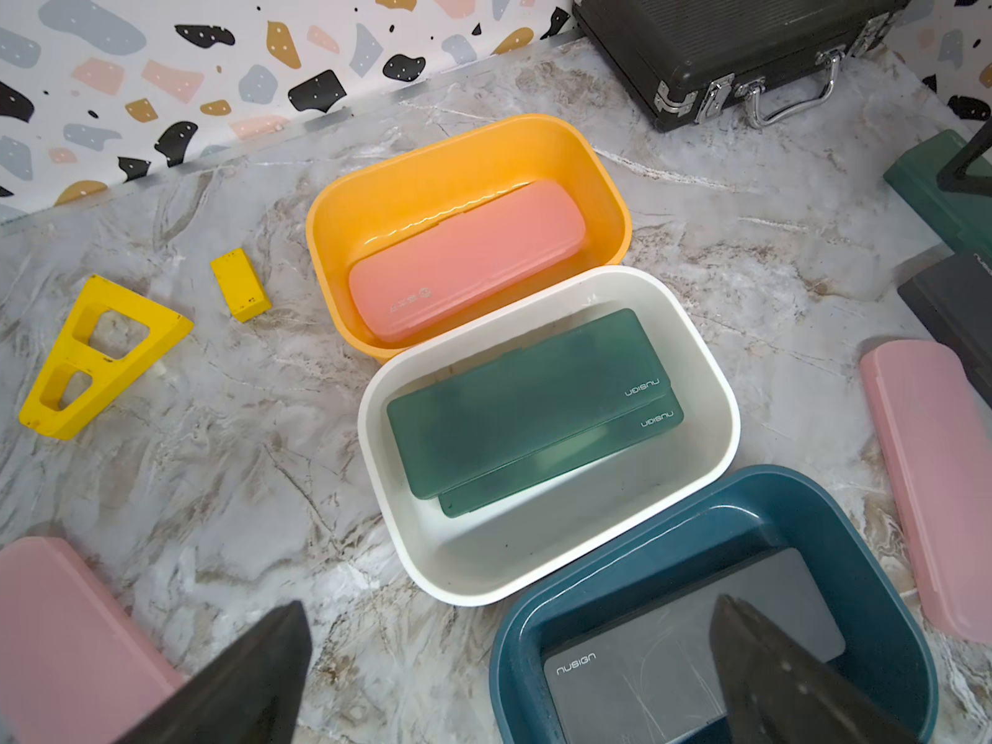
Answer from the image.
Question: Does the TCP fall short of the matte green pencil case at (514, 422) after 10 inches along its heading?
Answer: no

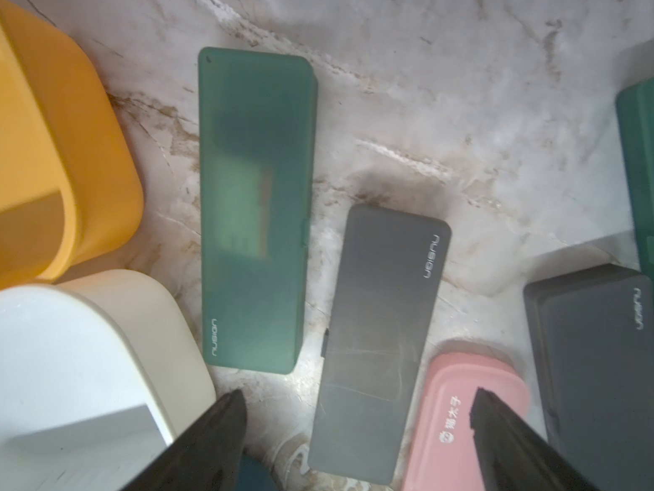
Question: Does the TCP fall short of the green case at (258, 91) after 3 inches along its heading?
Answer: yes

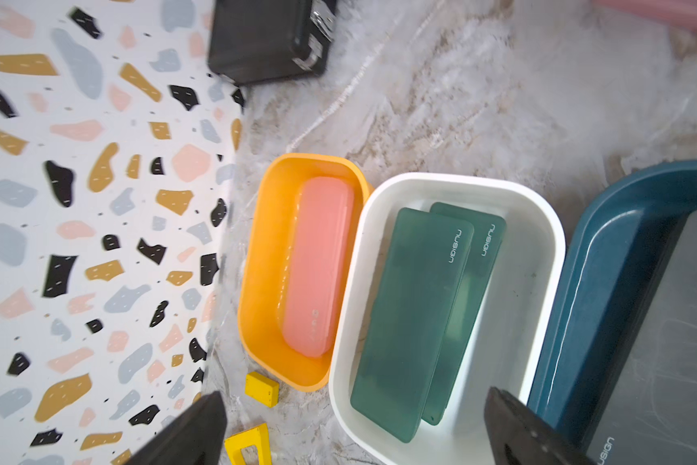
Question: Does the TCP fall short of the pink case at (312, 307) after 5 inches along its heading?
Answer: yes

